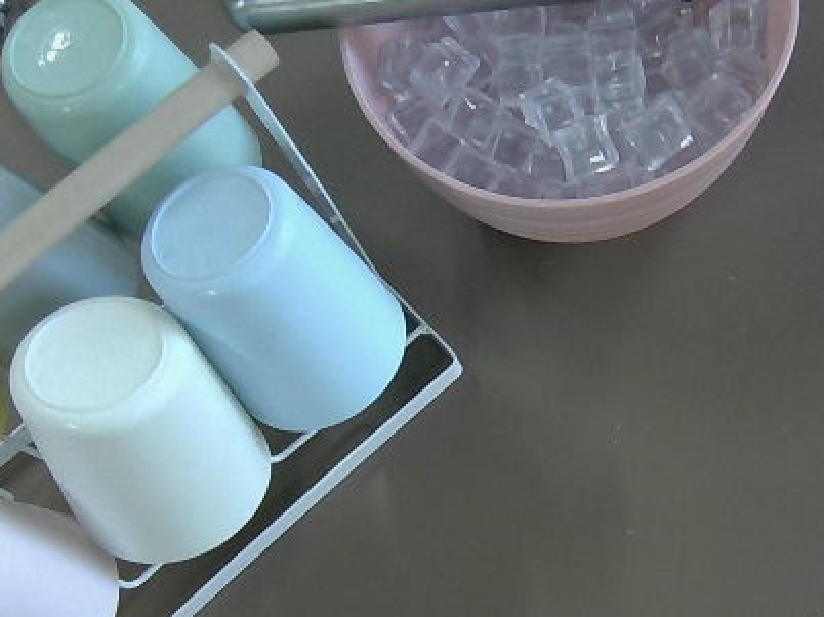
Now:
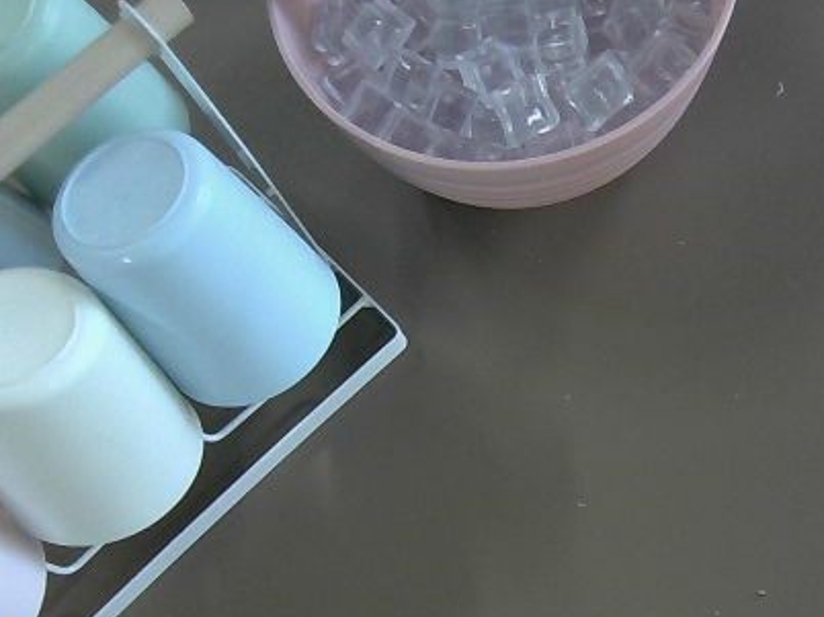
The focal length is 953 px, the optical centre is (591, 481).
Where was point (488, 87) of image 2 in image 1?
[550, 126]
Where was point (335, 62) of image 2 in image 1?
[400, 98]
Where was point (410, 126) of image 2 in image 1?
[474, 162]
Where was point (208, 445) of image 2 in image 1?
[273, 467]
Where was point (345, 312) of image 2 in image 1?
[407, 342]
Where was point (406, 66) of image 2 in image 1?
[470, 104]
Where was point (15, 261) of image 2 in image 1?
[101, 289]
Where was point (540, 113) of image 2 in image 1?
[601, 153]
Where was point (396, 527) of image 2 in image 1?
[449, 550]
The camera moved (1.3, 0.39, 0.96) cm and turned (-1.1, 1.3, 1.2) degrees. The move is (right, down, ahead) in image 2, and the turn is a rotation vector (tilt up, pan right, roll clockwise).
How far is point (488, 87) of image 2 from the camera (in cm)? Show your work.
Same point in image 1: (550, 126)
Lens distortion: small
Without the rotation = (550, 126) rotated by (1.1, -1.3, -1.2) degrees = (520, 106)
Disparity in x = 520 - 488 = 32 px
Pixels from centre = 520 - 591 = -71 px
Depth = (focal length * move right - pixels from centre * move ahead) / disparity = (953 * 1.3 - (-71) * 0.96) / 32 = (1238.9 - (-68.16)) / 32 = 1307.06 / 32 = 40.8 cm
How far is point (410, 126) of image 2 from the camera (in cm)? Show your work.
Same point in image 1: (474, 162)
Lens distortion: small
Without the rotation = (474, 162) rotated by (1.1, -1.3, -1.2) degrees = (444, 143)
Disparity in x = 444 - 410 = 34 px
Pixels from centre = 444 - 591 = -147 px
Depth = (focal length * move right - pixels from centre * move ahead) / disparity = (953 * 1.3 - (-147) * 0.96) / 34 = (1238.9 - (-141.12)) / 34 = 1380.02 / 34 = 40.6 cm
